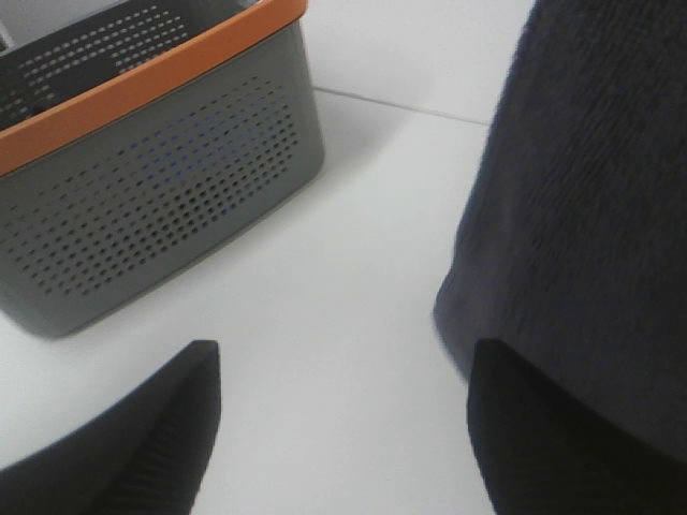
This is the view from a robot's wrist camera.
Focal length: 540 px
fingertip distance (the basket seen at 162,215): 35.9 centimeters
